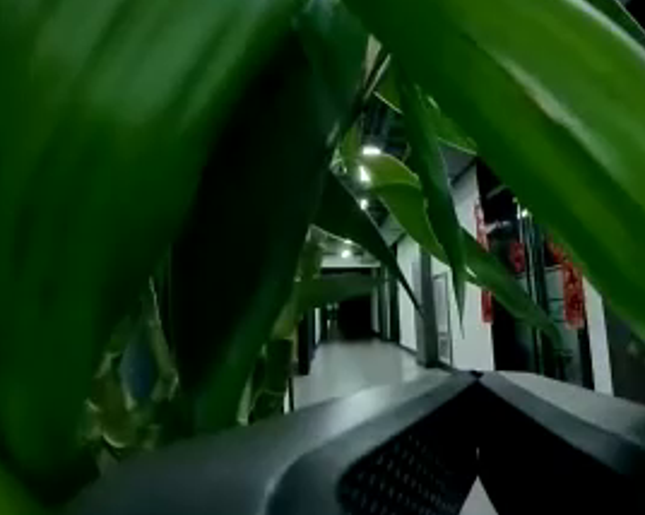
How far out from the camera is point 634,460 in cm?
4.4

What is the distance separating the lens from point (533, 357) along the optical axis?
3.258 meters

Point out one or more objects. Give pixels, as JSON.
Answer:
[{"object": "broad leaf", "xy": [619, 164]}]

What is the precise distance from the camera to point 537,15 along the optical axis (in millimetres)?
51

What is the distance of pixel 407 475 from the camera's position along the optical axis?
0.080 meters

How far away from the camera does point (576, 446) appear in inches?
2.18

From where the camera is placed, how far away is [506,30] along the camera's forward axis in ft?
0.180

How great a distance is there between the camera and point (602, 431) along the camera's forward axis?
0.054m

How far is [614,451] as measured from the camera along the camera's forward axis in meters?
0.049
